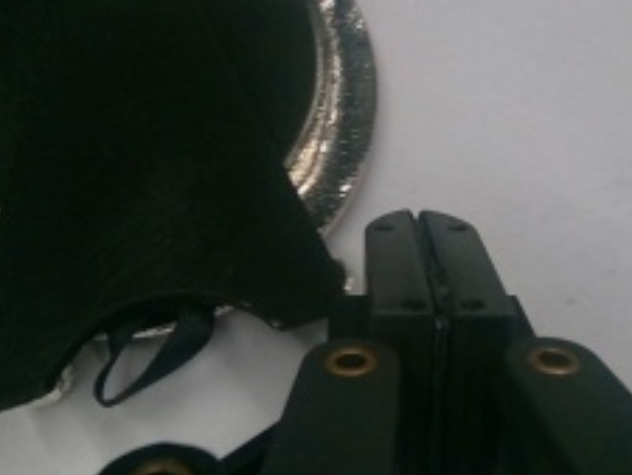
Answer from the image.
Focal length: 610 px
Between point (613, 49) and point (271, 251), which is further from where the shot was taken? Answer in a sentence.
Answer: I'd go with point (613, 49).
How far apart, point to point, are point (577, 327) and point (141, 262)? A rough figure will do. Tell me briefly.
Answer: About 9 cm, straight-line.
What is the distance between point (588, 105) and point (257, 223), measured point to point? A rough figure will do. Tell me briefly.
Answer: Around 10 cm.
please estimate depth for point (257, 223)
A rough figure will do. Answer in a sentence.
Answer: The camera is 12 cm from point (257, 223).
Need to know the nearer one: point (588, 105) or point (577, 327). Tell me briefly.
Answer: Should be point (577, 327).
